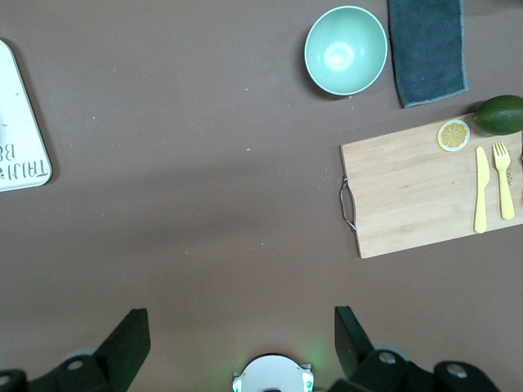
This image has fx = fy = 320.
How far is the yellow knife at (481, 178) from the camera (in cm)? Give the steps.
Actual span ≈ 16.8 cm
Edges: (481, 232), (482, 148)
Span in the image = √((482 - 481)² + (232 - 148)²) = 84 px
Depth = focal length · actual span / span in the image = 320 · 16.8 / 84 = 64.0 cm
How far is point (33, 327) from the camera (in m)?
0.701
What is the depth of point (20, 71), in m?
0.558
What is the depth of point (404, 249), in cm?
64.4
